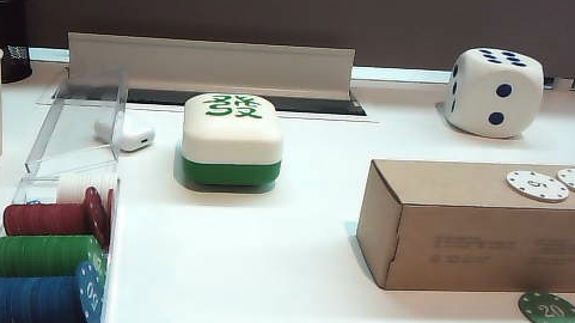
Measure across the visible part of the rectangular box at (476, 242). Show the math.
Actual size ≈ 9.0 cm
Edges: (475, 290), (478, 162)
Apparent size = √((478 − 475)² + (290 − 162)²) = 128 px
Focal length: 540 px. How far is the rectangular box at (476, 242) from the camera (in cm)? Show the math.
Distance from the camera = focal length × actual size ÷ apparent size = 540 × 9.0 ÷ 128 = 38.0 cm
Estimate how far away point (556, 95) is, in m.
0.759
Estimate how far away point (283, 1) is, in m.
0.702
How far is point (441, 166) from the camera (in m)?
0.390
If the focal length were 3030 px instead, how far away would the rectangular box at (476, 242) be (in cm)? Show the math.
Distance from the camera = focal length × actual size ÷ apparent size = 3030 × 9.0 ÷ 128 = 213.0 cm
